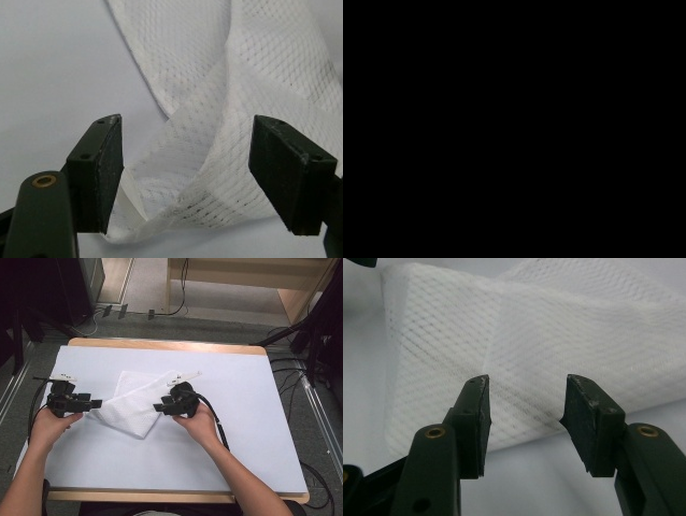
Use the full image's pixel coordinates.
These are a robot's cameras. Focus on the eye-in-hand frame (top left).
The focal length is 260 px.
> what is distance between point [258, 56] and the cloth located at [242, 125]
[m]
Approx. 0.081 metres
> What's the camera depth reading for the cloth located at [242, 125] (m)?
Approx. 0.186 metres
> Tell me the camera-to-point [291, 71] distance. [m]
Approx. 0.238 metres
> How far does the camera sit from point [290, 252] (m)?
Approx. 0.167 metres
